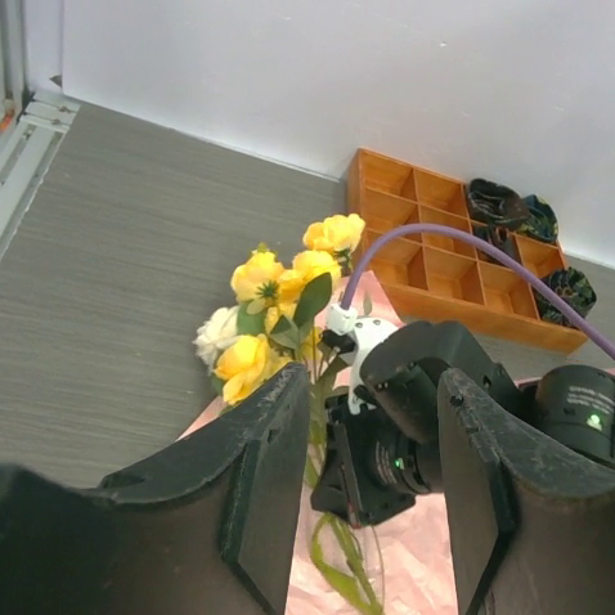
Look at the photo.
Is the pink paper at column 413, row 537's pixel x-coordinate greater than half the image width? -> yes
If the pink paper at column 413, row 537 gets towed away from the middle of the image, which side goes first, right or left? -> right
